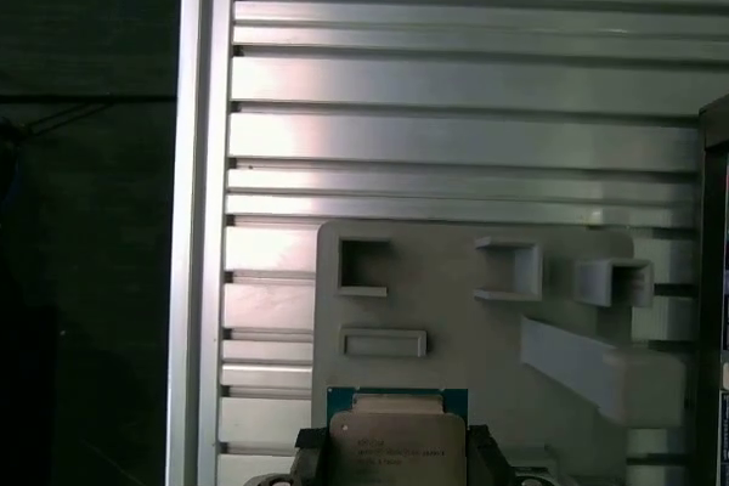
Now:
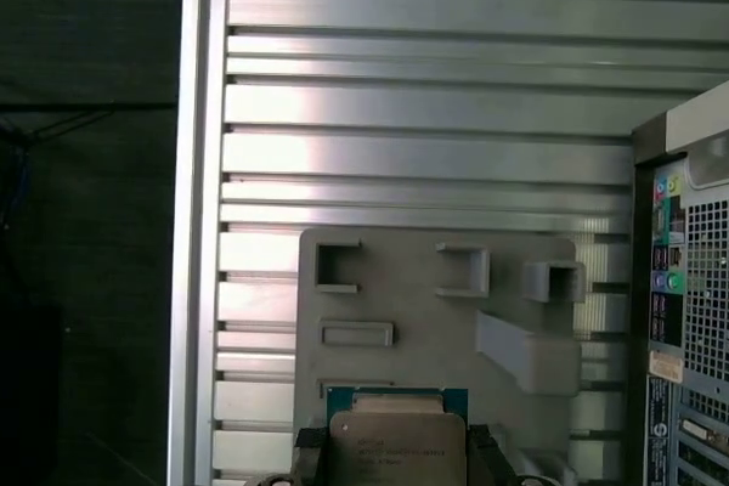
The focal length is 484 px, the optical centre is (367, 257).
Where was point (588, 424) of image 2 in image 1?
[647, 447]
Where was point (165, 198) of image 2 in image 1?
[165, 195]
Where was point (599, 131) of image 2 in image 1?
[659, 111]
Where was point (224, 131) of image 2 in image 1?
[230, 111]
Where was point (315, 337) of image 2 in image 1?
[335, 346]
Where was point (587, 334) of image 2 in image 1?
[645, 343]
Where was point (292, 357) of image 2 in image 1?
[309, 370]
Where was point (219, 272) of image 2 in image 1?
[224, 272]
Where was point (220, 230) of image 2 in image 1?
[225, 224]
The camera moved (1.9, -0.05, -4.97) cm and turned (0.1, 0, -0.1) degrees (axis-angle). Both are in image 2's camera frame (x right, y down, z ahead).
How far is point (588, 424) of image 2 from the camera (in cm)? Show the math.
Match in image 1: (647, 447)
Lens distortion: small
Without the rotation = (647, 447) rotated by (-0.1, 0, 0.1) degrees = (647, 448)
Shift in x = 647 − 588 = 59 px
Pixels from centre = 647 − 367 = 280 px
Depth = (focal length × move right − pixels from centre × move ahead) / shift = (484 × 1.9 − 280 × (-4.97)) / 59 = (919.6 − (-1391.6)) / 59 = 2311.2 / 59 = 39.2 cm
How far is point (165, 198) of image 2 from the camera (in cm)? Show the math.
Match in image 1: (165, 195)
Lens distortion: small
Without the rotation = (165, 195) rotated by (-0.1, 0, 0.1) degrees = (165, 196)
Shift in y = 196 − 198 = -2 px, too small to triangulate
Depth by eye ≈ 124.1 cm
